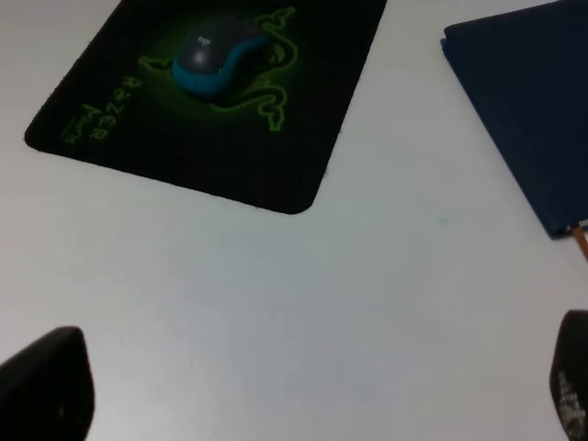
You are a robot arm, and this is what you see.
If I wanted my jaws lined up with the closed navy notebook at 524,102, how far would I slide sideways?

Right 6.9 in

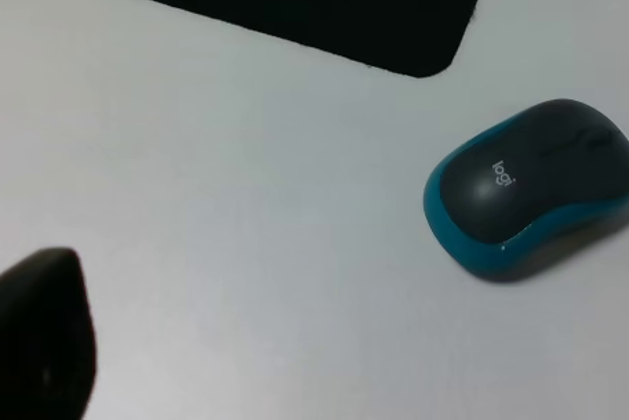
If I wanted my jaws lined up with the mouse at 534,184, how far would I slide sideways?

Right 2.0 in

